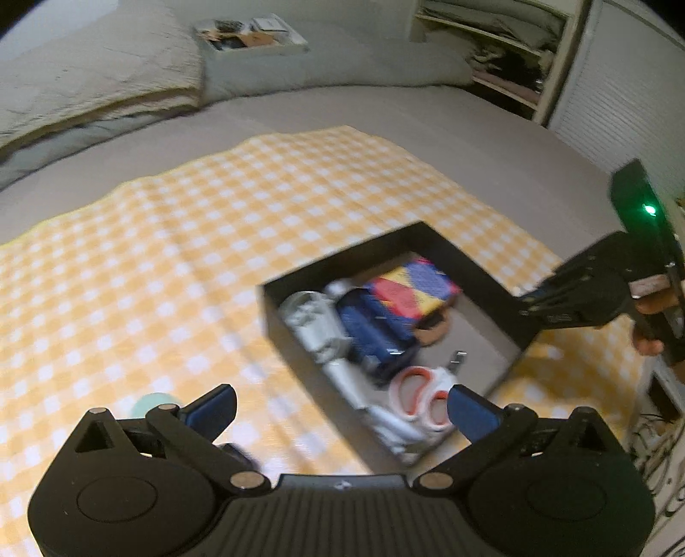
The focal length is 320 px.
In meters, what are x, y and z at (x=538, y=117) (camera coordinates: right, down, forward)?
(0.871, -0.859, 1.019)

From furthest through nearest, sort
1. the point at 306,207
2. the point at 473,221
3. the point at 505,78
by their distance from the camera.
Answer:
the point at 505,78
the point at 473,221
the point at 306,207

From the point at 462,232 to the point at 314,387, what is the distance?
34.8 cm

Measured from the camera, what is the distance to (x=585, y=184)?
74.7cm

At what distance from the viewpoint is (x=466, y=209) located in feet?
1.67

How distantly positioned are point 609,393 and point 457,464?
398mm

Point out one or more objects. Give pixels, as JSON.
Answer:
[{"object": "green tape measure", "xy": [152, 405]}]

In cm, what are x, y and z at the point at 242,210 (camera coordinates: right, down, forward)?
(-13.9, -14.2, 41.9)

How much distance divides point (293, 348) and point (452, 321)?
18.8 cm

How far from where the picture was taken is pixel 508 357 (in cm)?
31.4

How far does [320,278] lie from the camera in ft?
0.97

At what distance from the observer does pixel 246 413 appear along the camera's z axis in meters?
0.25

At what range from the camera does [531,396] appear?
0.29 metres

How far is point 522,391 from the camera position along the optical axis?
0.955 feet

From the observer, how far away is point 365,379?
28.1cm

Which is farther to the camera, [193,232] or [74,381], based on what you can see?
[193,232]

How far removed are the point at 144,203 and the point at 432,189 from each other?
19.14 inches

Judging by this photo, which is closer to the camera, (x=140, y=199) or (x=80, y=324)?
(x=80, y=324)
